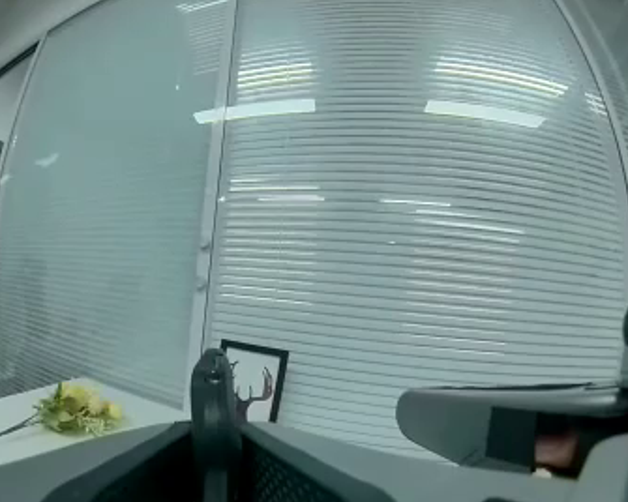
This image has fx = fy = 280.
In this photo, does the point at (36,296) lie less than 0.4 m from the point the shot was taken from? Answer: No.
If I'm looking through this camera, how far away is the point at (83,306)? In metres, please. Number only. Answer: 0.669
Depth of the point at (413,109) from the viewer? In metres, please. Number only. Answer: 0.717
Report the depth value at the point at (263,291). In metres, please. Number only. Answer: 0.668
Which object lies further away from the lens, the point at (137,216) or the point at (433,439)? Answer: point at (137,216)
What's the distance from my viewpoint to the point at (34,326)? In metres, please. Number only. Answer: 0.663
